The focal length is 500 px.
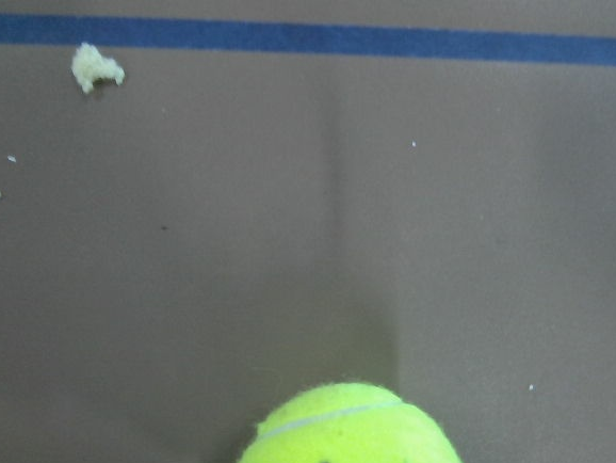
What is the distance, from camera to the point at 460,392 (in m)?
0.174

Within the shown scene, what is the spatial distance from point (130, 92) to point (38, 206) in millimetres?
49

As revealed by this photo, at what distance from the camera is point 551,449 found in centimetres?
17.6

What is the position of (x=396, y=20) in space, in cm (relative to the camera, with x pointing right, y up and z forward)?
(3.0, 7.2, 17.0)

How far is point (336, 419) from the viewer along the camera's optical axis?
13.6 centimetres

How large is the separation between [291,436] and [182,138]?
3.99 inches

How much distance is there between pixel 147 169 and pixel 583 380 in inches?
6.71

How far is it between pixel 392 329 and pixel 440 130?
71mm

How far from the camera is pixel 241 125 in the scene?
0.555ft

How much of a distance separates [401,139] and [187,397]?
116mm

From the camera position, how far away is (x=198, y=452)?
0.562ft

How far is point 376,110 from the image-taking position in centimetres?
17.1

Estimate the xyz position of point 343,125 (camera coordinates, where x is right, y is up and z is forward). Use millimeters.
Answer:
(12, 36, 170)

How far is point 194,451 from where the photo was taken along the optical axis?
0.562 ft

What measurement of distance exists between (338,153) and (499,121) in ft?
0.188

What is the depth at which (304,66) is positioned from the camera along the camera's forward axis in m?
0.169

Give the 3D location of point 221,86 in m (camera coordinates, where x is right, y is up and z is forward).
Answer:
(-0.029, 0.049, 0.169)

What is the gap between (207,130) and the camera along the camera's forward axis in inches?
6.65
